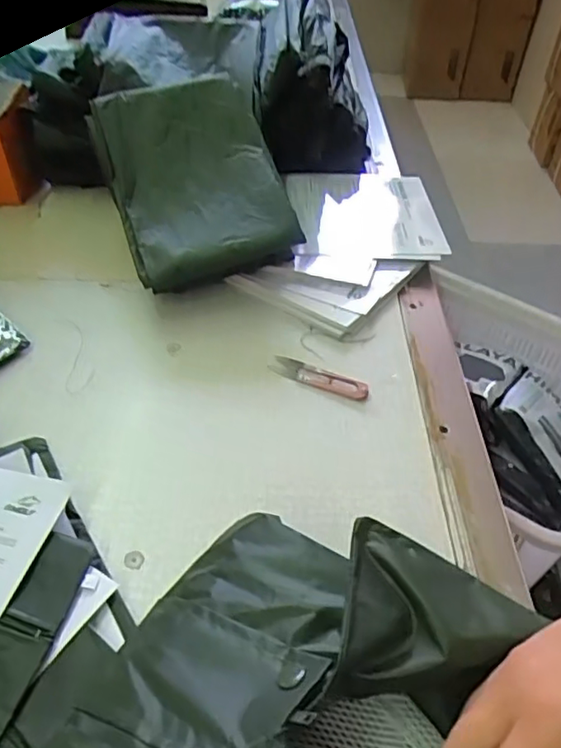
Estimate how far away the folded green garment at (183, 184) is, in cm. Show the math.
Edge pixels: (162, 86), (226, 275)
Real size: about 22.7 cm
Size in pixels = sqrt((226 - 162)^2 + (275 - 86)^2) = 200 px
Focal length: about 600 px
Distance = focal length * real size / size in pixels = 600 * 22.7 / 200 = 68.1 cm
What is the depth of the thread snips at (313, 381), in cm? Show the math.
Edge pixels: (274, 363), (368, 396)
Real size: about 9.6 cm
Size in pixels = sqrt((368 - 274)^2 + (396 - 363)^2) = 100 px
Distance = focal length * real size / size in pixels = 600 * 9.6 / 100 = 57.6 cm
